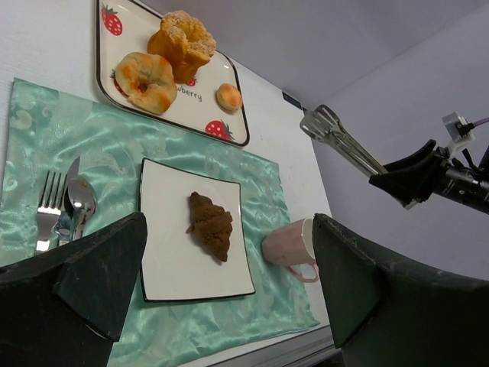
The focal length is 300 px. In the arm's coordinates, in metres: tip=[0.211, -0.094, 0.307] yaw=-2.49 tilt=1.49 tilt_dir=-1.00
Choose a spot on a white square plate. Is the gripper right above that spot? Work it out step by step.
White square plate: pixel (179, 271)
Spot straight below the gripper: (43, 303)
Error right in the picture ≈ 0.161 m
Error up in the picture ≈ 0.068 m
Picture right, in the arm's axes = (cos(yaw), sin(yaw)) = (cos(-2.49), sin(-2.49)) = (-0.795, -0.606)
Picture up, in the arm's axes = (-sin(yaw), cos(yaw)) = (0.606, -0.795)
Move = error right * picture right + error up * picture up = 0.161 * (-0.795, -0.606) + 0.068 * (0.606, -0.795) = (-0.087, -0.152) m
Goal = tip + move = (0.211, -0.094) + (-0.087, -0.152) = (0.124, -0.246) m
Distance to move = sqrt((-0.087)^2 + (-0.152)^2) = 0.175 m
Lined up (within 0.02 m)? 0.175 >= 0.02, so no
